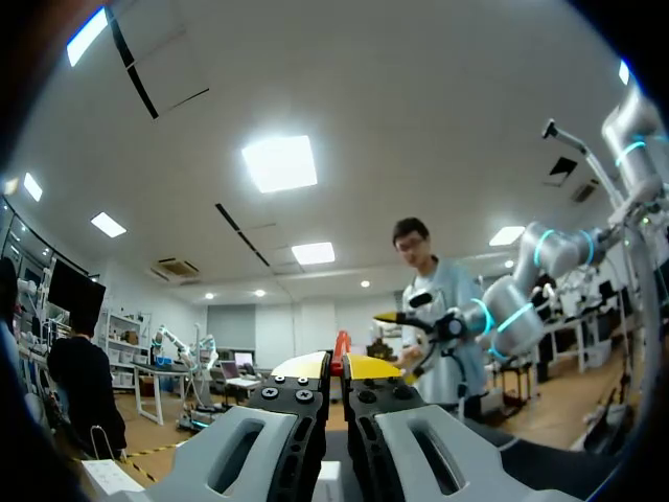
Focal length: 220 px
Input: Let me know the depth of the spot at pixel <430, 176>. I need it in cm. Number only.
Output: 209.0
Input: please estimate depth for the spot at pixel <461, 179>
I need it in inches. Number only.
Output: 83.1
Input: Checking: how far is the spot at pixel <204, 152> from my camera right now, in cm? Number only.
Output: 152.5
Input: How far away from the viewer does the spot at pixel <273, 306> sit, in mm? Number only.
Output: 5204
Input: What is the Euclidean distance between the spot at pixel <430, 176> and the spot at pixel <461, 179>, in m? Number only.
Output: 0.416
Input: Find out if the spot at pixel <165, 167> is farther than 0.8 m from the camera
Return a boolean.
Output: true
